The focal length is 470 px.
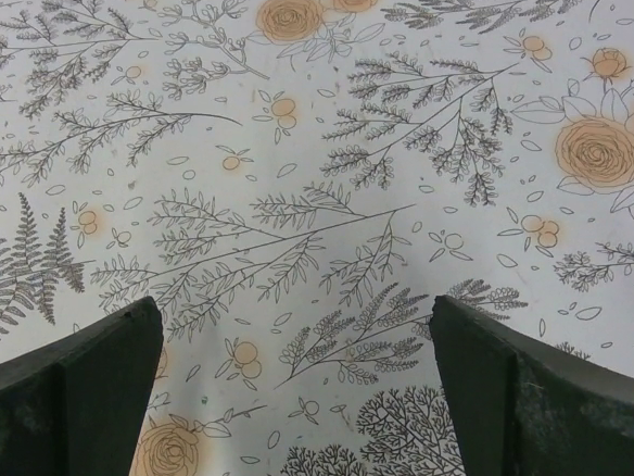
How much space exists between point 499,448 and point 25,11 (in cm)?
35.4

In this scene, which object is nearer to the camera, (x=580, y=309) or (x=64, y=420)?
(x=64, y=420)

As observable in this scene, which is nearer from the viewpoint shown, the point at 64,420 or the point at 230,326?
the point at 64,420

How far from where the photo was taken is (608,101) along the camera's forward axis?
24.2 centimetres

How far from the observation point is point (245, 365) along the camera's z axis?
201 millimetres

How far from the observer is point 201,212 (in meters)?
0.231

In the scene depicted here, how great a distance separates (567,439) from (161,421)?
16.5 centimetres

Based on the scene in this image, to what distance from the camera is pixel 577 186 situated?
225 millimetres

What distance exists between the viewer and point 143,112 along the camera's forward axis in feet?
0.843

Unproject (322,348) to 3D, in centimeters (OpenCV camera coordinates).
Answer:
(0.2, 4.8, 20.2)

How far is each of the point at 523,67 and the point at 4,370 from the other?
0.862 feet

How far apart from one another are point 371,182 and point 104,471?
0.169 m

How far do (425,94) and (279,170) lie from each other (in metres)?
0.087

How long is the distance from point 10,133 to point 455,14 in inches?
10.23

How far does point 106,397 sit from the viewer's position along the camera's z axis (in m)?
0.104

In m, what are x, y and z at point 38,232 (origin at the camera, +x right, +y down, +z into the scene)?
(-0.141, -0.003, 0.232)

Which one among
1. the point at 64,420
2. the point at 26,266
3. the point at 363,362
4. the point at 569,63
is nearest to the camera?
the point at 64,420

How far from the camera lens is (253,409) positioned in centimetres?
19.3

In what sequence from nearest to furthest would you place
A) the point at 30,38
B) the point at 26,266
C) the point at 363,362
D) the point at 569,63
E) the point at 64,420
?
the point at 64,420
the point at 363,362
the point at 26,266
the point at 569,63
the point at 30,38

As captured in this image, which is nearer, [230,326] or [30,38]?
[230,326]

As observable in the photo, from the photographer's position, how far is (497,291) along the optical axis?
0.207m

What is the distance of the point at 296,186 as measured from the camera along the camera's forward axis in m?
0.233

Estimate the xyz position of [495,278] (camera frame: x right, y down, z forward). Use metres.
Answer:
(0.079, 0.018, 0.209)
